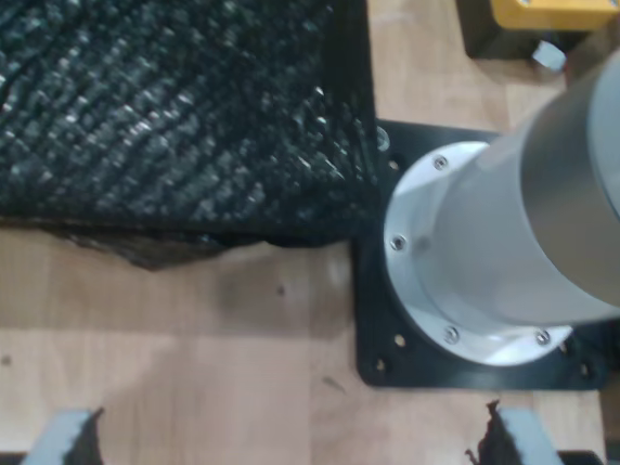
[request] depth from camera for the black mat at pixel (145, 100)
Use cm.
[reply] 23.7 cm.
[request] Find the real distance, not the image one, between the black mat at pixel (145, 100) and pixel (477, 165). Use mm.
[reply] My estimate is 148 mm.
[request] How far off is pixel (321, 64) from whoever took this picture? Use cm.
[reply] I'd estimate 26.7 cm.
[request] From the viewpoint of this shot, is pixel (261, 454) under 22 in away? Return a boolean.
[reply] True
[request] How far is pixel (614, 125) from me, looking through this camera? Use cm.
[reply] Somewhere near 20.4 cm.
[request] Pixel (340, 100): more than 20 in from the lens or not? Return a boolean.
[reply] False
